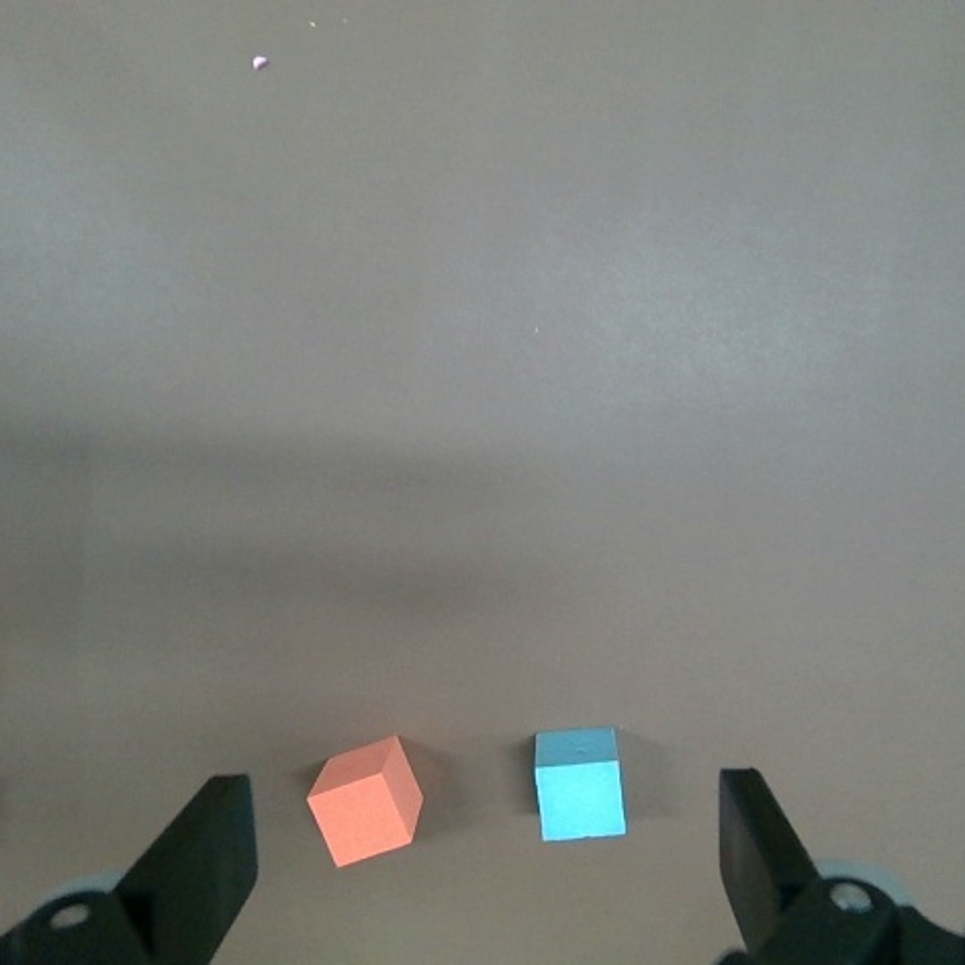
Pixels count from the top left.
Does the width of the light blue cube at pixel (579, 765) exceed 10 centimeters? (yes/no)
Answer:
No.
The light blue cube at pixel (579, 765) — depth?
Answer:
About 57.1 centimeters from the camera.
